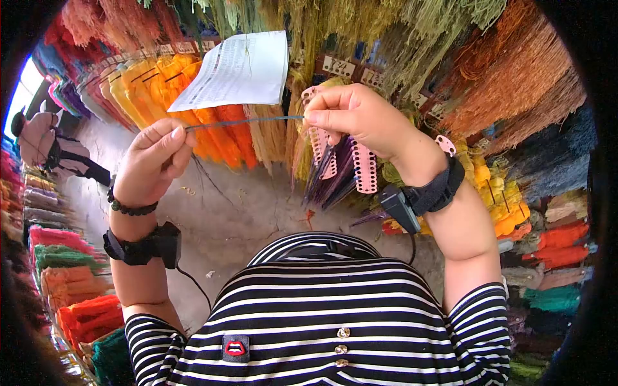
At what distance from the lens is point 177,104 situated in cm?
29.2

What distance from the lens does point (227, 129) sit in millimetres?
676

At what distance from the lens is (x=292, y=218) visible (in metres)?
1.381

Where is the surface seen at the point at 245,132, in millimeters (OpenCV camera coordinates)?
(-220, -240, 712)

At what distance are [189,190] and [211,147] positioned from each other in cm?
85.0

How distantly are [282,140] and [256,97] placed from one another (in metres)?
0.449

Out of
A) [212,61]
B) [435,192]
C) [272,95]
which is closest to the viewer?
[435,192]

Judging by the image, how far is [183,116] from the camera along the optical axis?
580 millimetres

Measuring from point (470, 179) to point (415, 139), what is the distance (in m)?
0.363

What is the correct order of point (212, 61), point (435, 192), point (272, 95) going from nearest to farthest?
point (435, 192) < point (272, 95) < point (212, 61)

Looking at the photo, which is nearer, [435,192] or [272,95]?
[435,192]

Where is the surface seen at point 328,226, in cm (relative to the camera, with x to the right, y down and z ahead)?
(18.6, 22.4, 139.9)

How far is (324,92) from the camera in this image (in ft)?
0.658

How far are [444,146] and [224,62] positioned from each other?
56.8 cm

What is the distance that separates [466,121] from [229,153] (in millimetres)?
849

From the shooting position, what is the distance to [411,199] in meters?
0.214

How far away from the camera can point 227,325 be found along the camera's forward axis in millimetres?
171

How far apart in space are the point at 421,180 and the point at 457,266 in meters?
0.155

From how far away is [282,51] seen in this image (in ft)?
1.275

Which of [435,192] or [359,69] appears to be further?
[359,69]

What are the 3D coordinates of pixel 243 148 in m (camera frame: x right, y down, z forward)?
(-0.256, -0.202, 0.824)

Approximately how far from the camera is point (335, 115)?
0.191 metres
